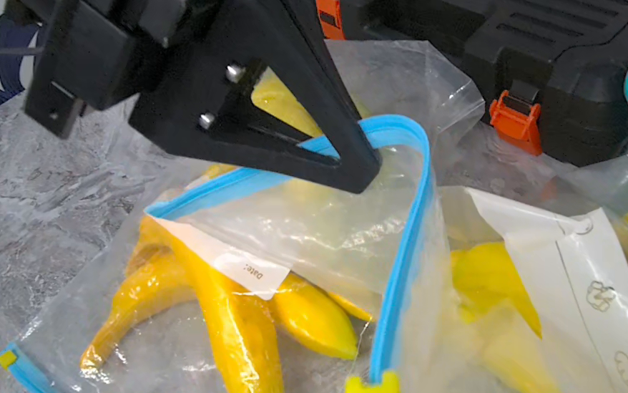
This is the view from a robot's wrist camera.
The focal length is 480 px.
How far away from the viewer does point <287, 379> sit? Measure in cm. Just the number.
31.5
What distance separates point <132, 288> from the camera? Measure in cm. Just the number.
36.5
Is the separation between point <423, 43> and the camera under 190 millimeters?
no
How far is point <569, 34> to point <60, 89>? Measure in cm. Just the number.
30.9
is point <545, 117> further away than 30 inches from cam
no
